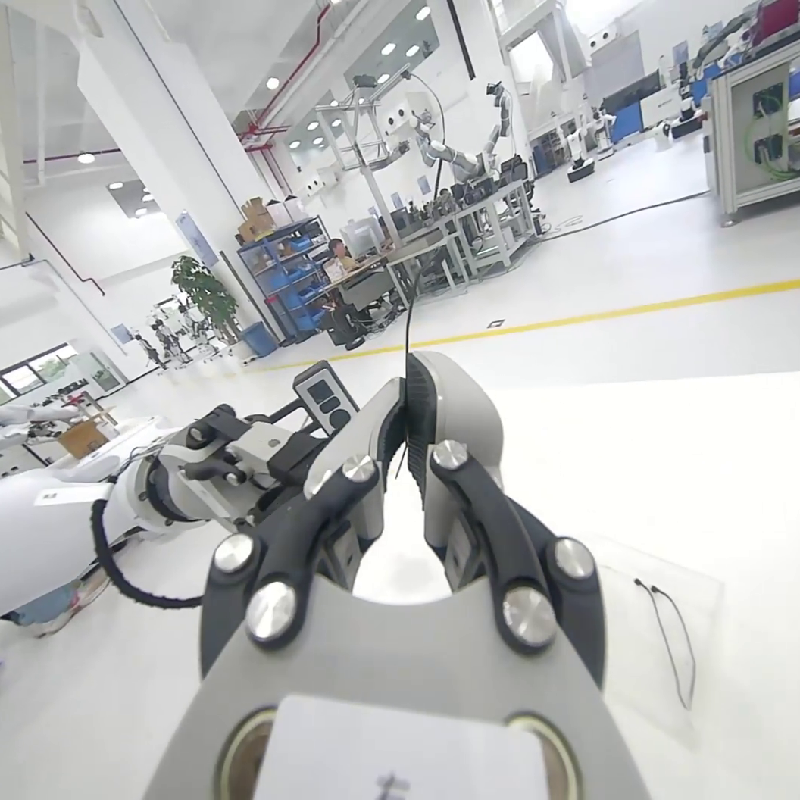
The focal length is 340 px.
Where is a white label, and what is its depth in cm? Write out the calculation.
Position in the image: (329, 748)
Opposite edges: (267, 747), (540, 747)
Apparent size = 540 - 267 = 273 px
Physical size: about 3.5 cm
Distance from the camera = focal length * physical size / apparent size = 340 * 3.5 / 273 = 4.4 cm
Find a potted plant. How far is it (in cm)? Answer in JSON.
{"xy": [190, 276], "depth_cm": 493.2}
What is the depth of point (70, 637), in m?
1.68
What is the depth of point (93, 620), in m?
1.73
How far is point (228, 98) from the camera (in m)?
5.57
